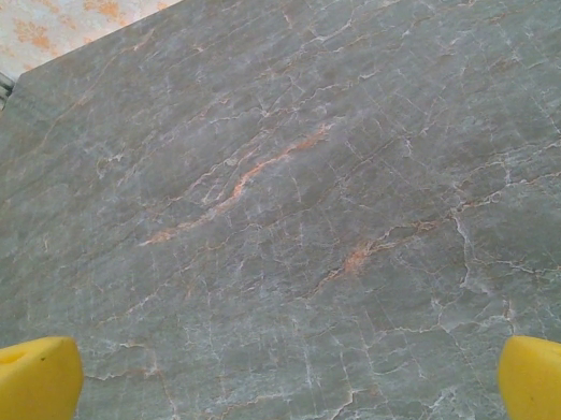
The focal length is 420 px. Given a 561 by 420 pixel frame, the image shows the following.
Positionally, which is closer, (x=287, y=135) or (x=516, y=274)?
(x=516, y=274)

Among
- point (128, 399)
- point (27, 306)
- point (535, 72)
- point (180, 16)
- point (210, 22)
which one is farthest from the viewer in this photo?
point (180, 16)

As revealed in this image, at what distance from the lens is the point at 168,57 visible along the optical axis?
1.483 ft

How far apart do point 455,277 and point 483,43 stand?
160mm

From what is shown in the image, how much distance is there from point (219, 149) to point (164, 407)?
0.636ft

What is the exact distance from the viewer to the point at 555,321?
7.47 inches

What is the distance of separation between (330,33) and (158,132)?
18.3 cm

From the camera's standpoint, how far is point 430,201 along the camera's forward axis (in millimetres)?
242

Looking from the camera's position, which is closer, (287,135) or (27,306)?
(287,135)

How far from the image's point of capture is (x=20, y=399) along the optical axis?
2.98 inches

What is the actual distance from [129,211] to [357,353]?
23.9 cm

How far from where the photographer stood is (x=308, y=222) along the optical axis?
277 millimetres

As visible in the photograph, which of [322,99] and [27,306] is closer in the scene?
[322,99]

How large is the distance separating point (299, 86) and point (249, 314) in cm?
18.2

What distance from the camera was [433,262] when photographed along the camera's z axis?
227 mm

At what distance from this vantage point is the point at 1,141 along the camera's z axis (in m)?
0.571

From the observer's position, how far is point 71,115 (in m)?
0.503

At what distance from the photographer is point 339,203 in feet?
0.891

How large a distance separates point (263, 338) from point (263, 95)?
0.653ft

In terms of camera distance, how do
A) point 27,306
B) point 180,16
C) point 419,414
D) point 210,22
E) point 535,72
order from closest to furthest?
point 419,414
point 535,72
point 27,306
point 210,22
point 180,16

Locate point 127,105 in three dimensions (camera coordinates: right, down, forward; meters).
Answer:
(-0.165, -0.112, 0.451)

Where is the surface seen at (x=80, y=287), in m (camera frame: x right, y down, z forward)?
(-0.170, 0.066, 0.360)

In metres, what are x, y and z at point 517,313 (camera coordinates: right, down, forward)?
(0.113, 0.049, 0.198)
